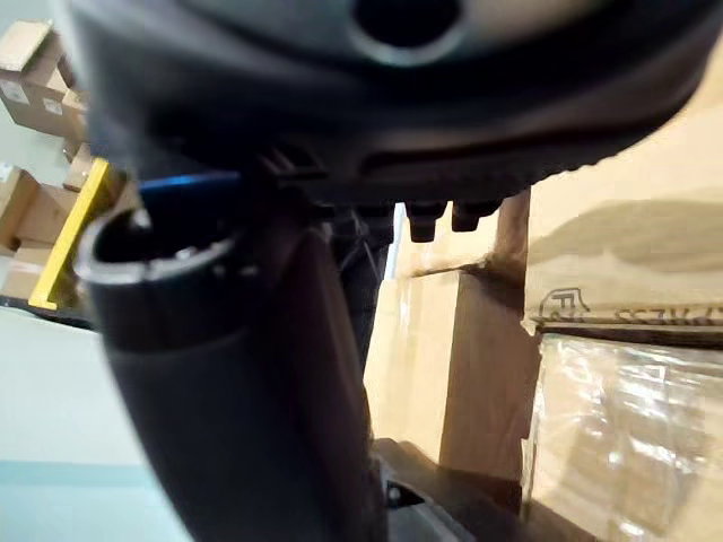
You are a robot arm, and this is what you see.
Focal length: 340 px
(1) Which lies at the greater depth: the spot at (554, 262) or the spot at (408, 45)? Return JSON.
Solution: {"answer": "spot at (554, 262)"}
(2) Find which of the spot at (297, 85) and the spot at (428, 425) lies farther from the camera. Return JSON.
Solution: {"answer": "spot at (428, 425)"}
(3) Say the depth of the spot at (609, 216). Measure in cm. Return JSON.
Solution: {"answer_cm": 13.8}
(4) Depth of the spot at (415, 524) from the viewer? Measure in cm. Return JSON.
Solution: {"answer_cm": 13.4}
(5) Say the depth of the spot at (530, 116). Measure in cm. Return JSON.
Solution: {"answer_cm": 5.8}
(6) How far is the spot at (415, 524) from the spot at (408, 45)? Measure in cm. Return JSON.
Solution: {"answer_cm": 15.5}
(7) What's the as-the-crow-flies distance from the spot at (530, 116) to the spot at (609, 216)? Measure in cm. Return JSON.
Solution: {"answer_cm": 10.6}
